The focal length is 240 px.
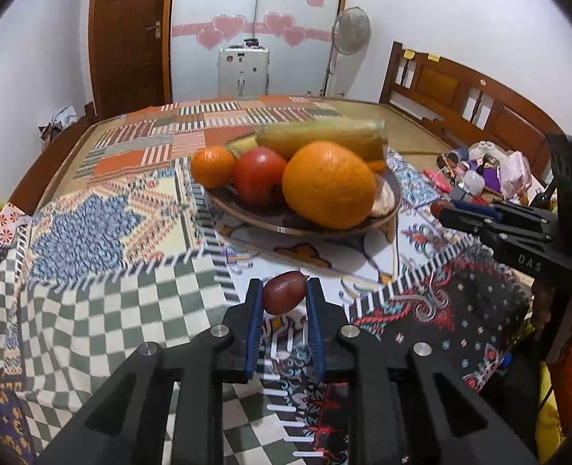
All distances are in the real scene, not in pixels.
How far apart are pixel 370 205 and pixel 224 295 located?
113 millimetres

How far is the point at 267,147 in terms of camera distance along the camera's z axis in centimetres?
19.6

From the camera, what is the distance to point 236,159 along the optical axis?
0.195m

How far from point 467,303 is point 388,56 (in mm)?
1862

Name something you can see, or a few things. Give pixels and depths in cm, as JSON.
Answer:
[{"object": "small smooth red-brown fruit", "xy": [284, 293], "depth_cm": 11.3}, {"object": "patterned counter", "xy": [103, 309], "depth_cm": 12.4}]

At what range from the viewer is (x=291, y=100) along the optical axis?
3.789 feet

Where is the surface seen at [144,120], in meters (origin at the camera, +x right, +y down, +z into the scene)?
(-0.636, -0.495, 0.844)

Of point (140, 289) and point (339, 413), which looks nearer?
point (339, 413)

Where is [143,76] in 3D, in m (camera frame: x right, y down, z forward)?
(-1.484, -1.600, 1.747)

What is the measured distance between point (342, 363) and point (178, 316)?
0.358 feet

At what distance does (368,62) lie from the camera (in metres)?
1.491

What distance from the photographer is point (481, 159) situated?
752 millimetres

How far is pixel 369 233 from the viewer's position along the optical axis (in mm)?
201

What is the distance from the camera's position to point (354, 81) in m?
1.730

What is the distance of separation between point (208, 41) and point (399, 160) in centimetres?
195.6

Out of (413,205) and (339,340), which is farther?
(413,205)

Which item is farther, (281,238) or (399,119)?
(399,119)

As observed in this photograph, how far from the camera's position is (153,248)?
0.556 ft
